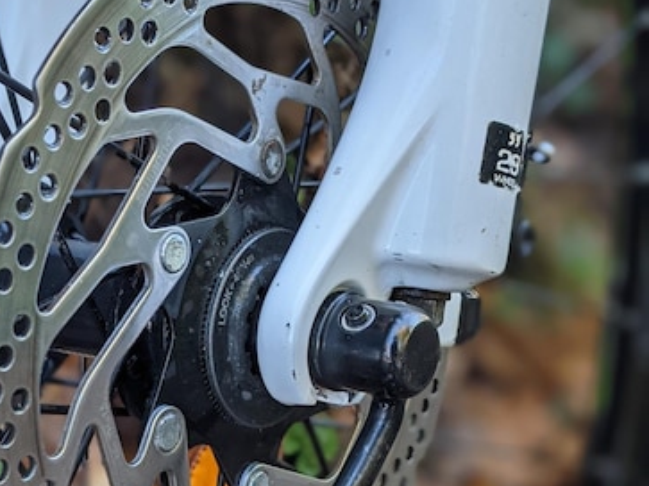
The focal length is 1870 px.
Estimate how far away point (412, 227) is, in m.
0.386
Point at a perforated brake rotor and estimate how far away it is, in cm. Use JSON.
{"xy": [126, 310], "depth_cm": 36.8}
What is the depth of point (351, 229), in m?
0.379
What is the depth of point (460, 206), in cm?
38.6
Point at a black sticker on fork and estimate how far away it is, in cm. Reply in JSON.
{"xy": [503, 158], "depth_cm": 39.2}
